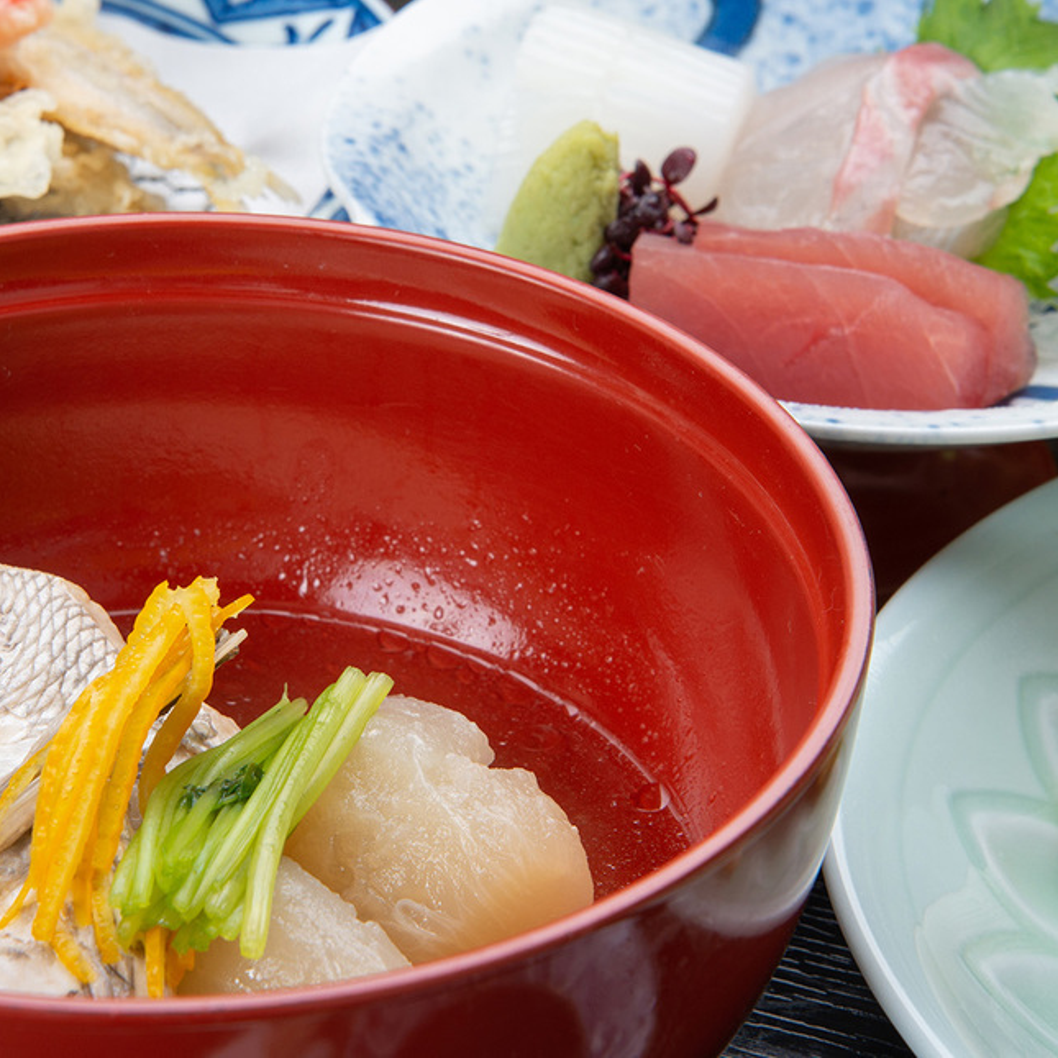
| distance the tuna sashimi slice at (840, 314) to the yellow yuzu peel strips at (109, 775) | 5.8 in. |
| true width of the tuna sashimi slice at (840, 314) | 1.0 in. |
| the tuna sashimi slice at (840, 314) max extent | 2.4 in. |
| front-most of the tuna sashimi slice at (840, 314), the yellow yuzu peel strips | The yellow yuzu peel strips. |
